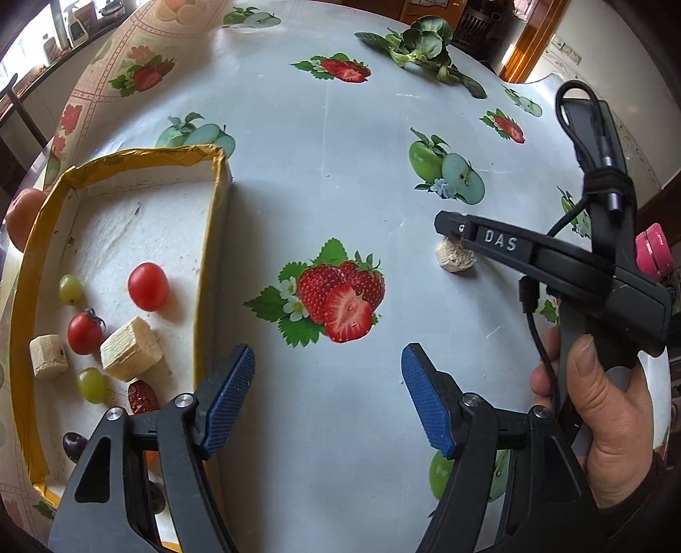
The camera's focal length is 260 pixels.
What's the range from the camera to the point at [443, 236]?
20.8 centimetres
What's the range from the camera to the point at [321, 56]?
23.7 centimetres
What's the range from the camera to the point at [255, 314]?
16.8 centimetres
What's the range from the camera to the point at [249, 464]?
13.0 centimetres
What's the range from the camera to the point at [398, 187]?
21.6 centimetres
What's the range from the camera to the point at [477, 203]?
22.5 centimetres
